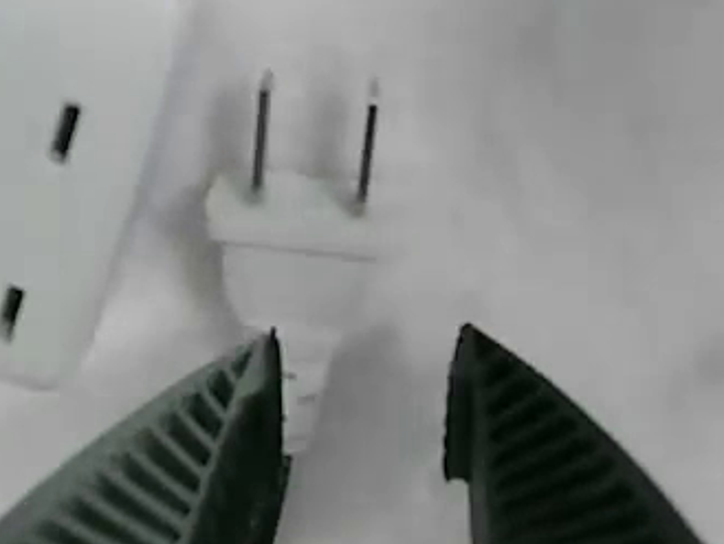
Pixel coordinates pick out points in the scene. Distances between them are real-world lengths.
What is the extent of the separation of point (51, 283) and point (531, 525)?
6.8 centimetres

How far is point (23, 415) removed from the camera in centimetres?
14.6

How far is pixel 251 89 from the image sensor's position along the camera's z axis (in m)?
0.12

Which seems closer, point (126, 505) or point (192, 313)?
point (126, 505)

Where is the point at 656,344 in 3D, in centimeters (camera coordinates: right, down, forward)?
(4.2, 1.0, 14.7)

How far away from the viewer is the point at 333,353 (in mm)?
141

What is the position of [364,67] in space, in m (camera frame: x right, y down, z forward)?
(0.000, -0.026, 0.123)

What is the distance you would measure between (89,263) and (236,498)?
3.9 centimetres

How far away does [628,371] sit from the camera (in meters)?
0.15

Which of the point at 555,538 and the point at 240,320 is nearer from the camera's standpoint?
the point at 555,538

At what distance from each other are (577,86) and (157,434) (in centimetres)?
6.6

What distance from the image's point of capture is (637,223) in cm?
13.7

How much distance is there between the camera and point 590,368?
149mm

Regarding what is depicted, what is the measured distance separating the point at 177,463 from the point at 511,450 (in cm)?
3.5

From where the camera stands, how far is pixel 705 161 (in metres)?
0.13

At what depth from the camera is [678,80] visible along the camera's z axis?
0.414ft

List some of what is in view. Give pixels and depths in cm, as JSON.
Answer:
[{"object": "loose white two-prong plug", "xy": [298, 234], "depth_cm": 12.9}, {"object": "white outlet block", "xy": [1, 175], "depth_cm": 12.2}]
